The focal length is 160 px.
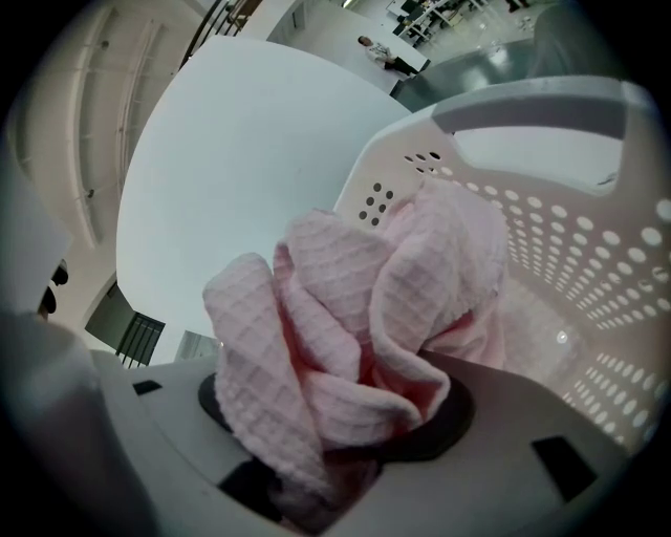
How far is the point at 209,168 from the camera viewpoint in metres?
0.865

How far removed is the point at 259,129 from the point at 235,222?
0.716 metres

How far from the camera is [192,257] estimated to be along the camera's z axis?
3.917 ft

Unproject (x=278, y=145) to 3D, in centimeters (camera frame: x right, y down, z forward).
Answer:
(-38.5, -82.6, 91.2)

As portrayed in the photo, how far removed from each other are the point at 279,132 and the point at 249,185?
0.431m

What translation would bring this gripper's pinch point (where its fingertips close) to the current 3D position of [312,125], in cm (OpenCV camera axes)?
(-13.4, -98.7, 75.0)

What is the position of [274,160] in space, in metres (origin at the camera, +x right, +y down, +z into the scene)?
(-0.426, -0.738, 0.973)

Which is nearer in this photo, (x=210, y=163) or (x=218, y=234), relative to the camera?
(x=210, y=163)

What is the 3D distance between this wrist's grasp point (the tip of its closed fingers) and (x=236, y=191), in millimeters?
1306

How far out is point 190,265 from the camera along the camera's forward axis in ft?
4.060

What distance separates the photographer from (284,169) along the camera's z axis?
1025mm

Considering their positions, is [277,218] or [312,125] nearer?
[312,125]

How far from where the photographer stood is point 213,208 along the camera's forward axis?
3.369 feet

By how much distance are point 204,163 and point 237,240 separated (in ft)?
2.160

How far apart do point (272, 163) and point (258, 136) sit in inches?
8.23

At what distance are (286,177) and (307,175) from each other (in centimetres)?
15.6

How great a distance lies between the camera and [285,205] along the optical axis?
116.2 cm

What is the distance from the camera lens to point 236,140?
0.811m

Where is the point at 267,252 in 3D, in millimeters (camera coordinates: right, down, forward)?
(-591, -110, 1351)

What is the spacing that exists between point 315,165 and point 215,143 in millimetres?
739

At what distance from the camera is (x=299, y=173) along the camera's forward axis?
1.060 m

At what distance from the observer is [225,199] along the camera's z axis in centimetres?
102.4
